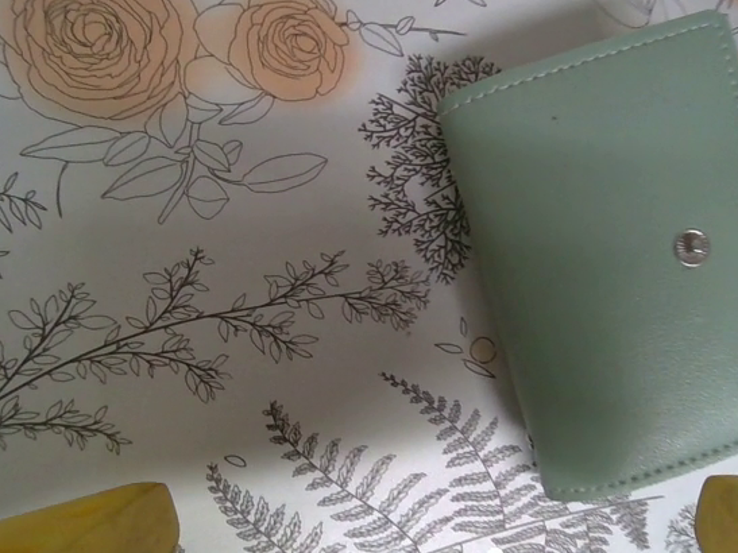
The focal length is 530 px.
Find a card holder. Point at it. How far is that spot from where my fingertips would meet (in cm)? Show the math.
Where the fingertips would meet: at (435, 503), depth ~ 9.4 cm
Card holder: at (623, 256), depth ~ 12.4 cm
Ahead = object depth - fingertip depth = 12.4 - 9.4 = 3.0 cm
Right of the fingertips ~ 4.5 cm
Down from the fingertips ~ -4.7 cm
Distance = sqrt(ahead**2 + right**2 + down**2) = sqrt(3.0**2 + 4.5**2 + (-4.7)**2) = 7.2 cm
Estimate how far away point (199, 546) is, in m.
0.123
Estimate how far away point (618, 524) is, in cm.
15.6
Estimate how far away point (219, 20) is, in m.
0.122
